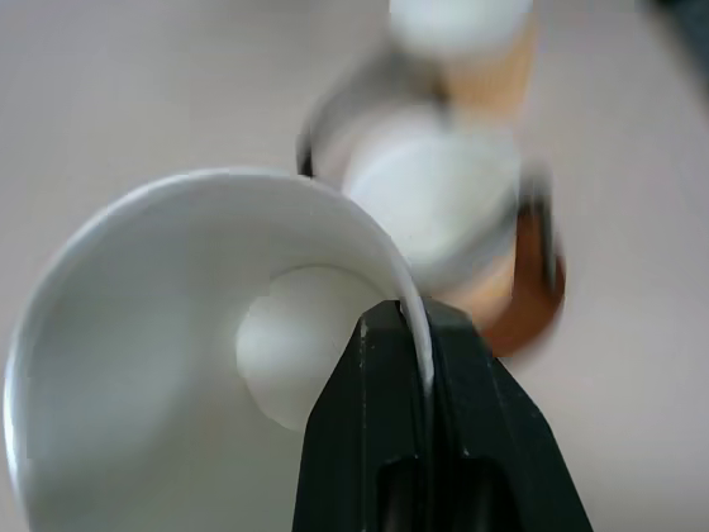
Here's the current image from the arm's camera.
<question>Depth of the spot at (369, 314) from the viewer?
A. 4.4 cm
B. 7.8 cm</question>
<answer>B</answer>
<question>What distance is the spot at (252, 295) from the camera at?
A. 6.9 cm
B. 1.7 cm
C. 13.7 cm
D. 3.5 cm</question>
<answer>C</answer>
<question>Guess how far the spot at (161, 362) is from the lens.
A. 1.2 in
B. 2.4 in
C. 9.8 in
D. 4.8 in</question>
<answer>D</answer>
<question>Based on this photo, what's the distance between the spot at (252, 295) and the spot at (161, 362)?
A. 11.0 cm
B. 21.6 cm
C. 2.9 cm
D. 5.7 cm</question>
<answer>C</answer>
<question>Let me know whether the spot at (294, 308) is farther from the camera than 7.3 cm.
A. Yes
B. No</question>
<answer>A</answer>
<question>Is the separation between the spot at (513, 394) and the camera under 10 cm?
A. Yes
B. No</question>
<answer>A</answer>
